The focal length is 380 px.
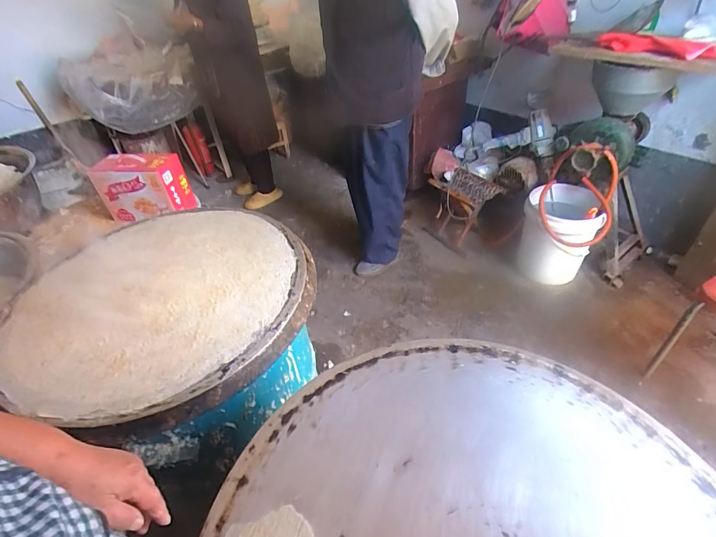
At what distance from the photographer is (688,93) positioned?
1415 mm

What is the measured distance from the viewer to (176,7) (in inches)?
80.50

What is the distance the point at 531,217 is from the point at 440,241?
476mm

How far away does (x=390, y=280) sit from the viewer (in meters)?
1.850

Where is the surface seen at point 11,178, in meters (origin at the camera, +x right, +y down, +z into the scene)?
(-1.365, -0.356, 1.484)

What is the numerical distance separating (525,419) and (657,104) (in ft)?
5.368

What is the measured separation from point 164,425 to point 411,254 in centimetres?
151.9

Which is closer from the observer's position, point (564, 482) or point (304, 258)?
point (564, 482)

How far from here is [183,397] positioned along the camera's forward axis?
620mm

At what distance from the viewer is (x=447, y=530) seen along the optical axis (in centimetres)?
42.7

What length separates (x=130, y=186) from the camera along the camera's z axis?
1313 mm

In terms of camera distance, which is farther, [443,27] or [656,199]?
[656,199]

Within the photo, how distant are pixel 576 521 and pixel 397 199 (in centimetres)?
138.4

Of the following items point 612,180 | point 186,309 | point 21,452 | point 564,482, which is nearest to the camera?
point 21,452

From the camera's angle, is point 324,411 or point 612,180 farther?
point 612,180

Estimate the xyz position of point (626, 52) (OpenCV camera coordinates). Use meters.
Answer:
(0.944, -0.758, 1.323)

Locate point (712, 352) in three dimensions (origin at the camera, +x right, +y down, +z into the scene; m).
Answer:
(1.357, 0.321, 1.442)

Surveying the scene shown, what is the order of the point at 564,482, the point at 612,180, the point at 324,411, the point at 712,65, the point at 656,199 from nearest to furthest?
the point at 564,482, the point at 324,411, the point at 712,65, the point at 612,180, the point at 656,199

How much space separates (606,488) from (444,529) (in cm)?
20.6

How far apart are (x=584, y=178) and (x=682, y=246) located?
0.667 meters

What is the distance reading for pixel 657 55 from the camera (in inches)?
49.47

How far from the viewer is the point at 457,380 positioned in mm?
582

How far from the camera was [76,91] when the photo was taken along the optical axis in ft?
7.168
